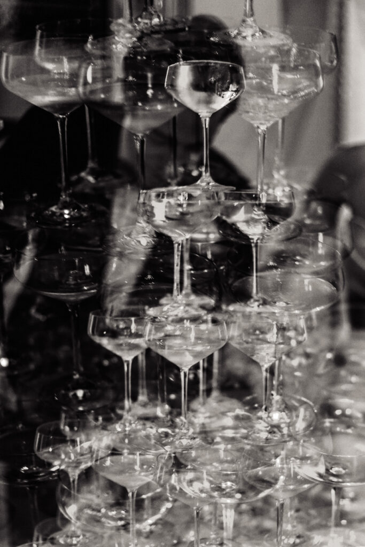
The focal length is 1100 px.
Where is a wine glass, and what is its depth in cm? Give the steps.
Location: (70, 287)
Endpoints: (49, 229), (87, 407)
Size in the image = sqrt((87 - 49)^2 + (407 - 229)^2) = 182 px
Physical size ≈ 18.0 cm
Depth = focal length * physical size / size in the image = 1100 * 18.0 / 182 = 108.8 cm
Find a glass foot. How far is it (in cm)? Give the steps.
Location: (62, 214)
Endpoints: (30, 218), (92, 211)
Size in the image = sqrt((92 - 30)^2 + (218 - 211)^2) = 62 px
Physical size ≈ 6.2 cm
Depth = focal length * physical size / size in the image = 1100 * 6.2 / 62 = 110.0 cm
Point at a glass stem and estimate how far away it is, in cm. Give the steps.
Location: (63, 155)
Endpoints: (62, 116), (64, 199)
Size in the image = sqrt((64 - 62)^2 + (199 - 116)^2) = 83 px
Physical size ≈ 8.4 cm
Depth = focal length * physical size / size in the image = 1100 * 8.4 / 83 = 111.3 cm
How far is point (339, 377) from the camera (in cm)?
131.6
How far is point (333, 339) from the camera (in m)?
1.420
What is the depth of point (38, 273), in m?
1.084
